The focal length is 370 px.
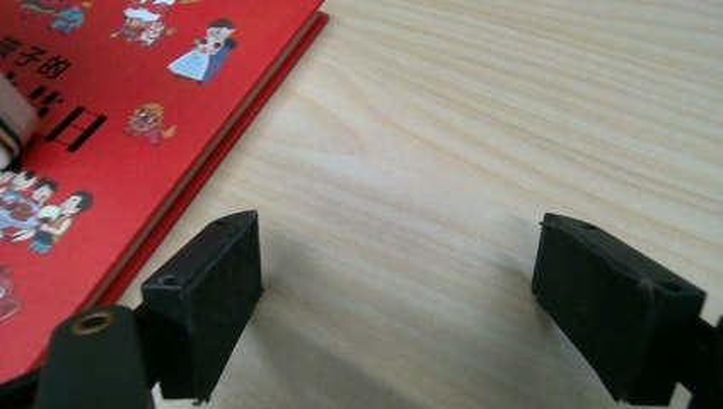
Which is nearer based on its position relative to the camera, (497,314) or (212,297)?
(212,297)

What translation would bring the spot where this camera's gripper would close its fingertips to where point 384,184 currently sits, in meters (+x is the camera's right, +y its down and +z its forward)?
(-0.001, -0.015, 0.005)

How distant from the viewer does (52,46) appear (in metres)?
0.128

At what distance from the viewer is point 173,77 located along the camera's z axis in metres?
0.122

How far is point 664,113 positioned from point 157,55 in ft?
0.584

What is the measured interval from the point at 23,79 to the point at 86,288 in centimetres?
8.1

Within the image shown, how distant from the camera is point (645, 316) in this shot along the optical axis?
0.060 meters

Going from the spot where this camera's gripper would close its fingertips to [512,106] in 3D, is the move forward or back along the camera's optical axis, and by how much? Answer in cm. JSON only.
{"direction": "forward", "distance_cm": 1.9}

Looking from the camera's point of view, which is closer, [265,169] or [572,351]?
[572,351]

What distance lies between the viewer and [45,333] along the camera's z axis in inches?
3.41

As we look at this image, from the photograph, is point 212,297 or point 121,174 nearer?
point 212,297

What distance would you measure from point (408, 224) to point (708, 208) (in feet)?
0.304

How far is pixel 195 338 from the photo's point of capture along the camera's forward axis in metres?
0.060

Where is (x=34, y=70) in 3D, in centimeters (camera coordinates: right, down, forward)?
(-10.8, -4.5, 12.2)

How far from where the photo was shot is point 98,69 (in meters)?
0.123

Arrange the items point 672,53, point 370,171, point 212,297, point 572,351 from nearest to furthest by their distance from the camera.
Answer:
1. point 212,297
2. point 572,351
3. point 370,171
4. point 672,53

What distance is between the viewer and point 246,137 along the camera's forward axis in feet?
0.411

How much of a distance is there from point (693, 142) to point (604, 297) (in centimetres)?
9.5

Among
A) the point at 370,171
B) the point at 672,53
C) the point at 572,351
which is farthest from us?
the point at 672,53

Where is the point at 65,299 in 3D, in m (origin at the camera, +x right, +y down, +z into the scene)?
(-0.072, 0.023, 0.090)

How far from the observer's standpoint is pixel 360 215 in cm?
11.2

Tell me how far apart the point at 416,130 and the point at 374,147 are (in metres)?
0.016

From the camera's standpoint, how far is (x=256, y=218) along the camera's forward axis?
86 mm

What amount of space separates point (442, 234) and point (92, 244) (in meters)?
0.095

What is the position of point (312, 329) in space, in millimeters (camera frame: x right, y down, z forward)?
(-12, 33, 97)

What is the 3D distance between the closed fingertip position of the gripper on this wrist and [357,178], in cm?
2.1

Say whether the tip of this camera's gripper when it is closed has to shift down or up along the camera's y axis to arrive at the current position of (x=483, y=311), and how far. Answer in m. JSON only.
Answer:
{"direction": "down", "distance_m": 0.020}
